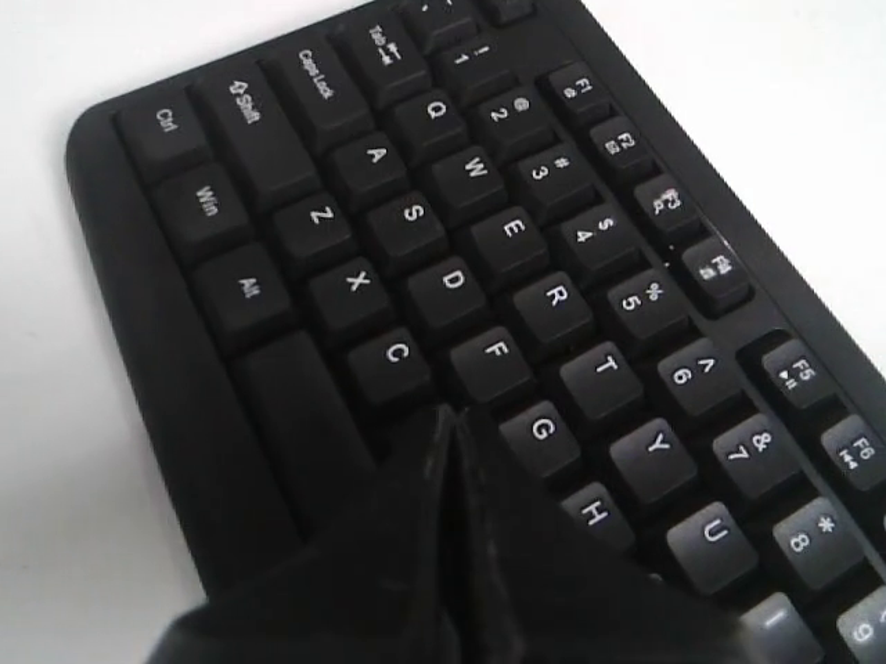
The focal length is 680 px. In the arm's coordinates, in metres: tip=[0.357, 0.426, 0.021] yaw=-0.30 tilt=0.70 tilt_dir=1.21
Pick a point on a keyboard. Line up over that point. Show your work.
Keyboard: at (398, 208)
Where the gripper would land: (443, 501)
Error right in the image: about -0.012 m
Error up in the image: about 0.066 m
Image right, in the arm's axes = (cos(yaw), sin(yaw)) = (cos(-0.30), sin(-0.30)) = (0.955, -0.296)
Image up, in the arm's axes = (-sin(yaw), cos(yaw)) = (0.296, 0.955)
Move = error right * image right + error up * image up = -0.012 * (0.955, -0.296) + 0.066 * (0.296, 0.955) = (0.008, 0.067) m
Target = tip + move = (0.357, 0.426) + (0.008, 0.067) = (0.365, 0.493) m
Length of the move = sqrt(0.008^2 + 0.067^2) = 0.067 m
Lined up to begin with (within 0.02 m)? 0.067 >= 0.02, so no
